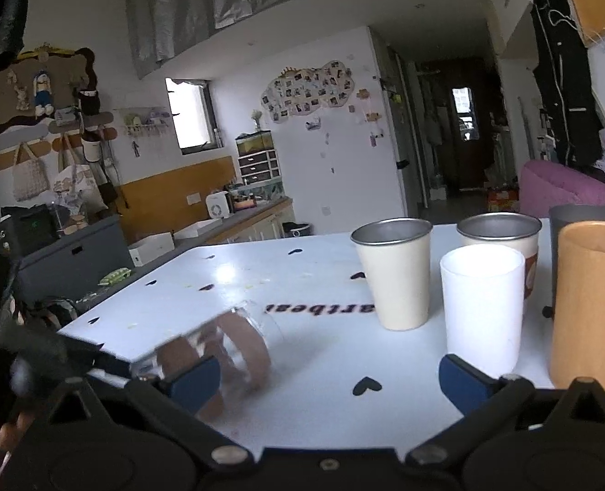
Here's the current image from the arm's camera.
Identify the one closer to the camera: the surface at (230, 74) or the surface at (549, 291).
the surface at (549, 291)
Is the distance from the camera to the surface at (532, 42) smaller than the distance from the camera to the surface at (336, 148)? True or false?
true
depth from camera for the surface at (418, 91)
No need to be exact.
3.9 m
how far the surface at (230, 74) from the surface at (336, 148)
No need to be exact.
1.3 m
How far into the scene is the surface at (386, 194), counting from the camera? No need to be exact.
2.8 m
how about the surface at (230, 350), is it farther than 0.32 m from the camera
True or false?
false
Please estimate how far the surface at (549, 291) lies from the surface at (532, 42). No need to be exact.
1.9 m
